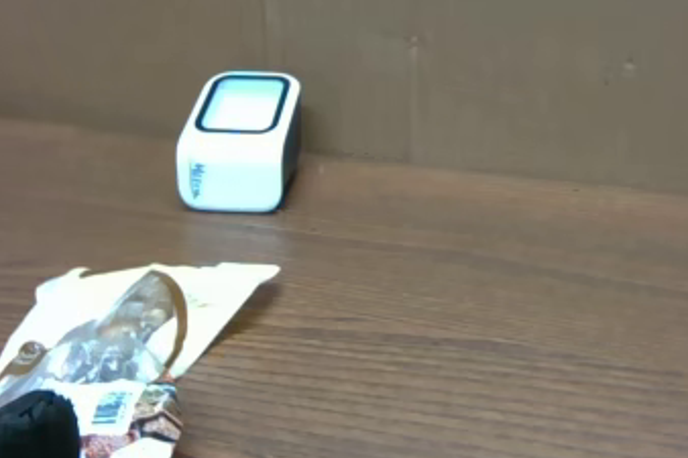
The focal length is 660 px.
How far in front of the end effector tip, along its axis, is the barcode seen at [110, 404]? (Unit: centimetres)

16.2 centimeters.

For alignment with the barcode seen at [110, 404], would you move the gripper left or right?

Left.

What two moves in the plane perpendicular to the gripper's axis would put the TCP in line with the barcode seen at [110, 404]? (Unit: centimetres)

Left by 13.4 centimeters; down by 14.8 centimeters.

